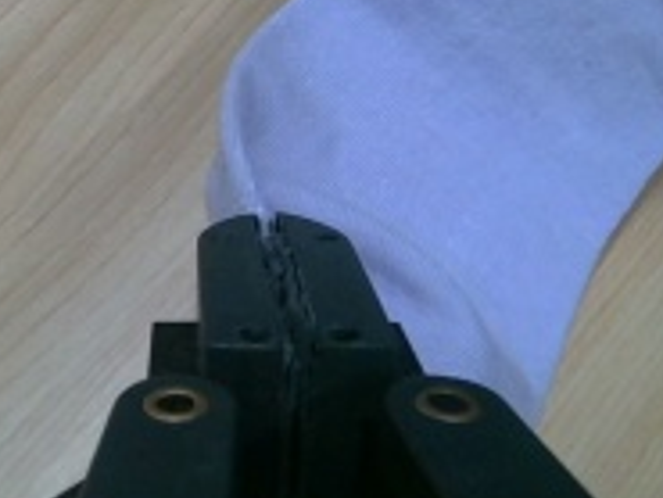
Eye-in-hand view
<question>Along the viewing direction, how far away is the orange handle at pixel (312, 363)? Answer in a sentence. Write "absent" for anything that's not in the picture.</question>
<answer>absent</answer>
<question>Range to the surface at (406, 166)? Answer in a sentence.</question>
<answer>The surface at (406, 166) appears at a camera distance of 0.157 m.</answer>
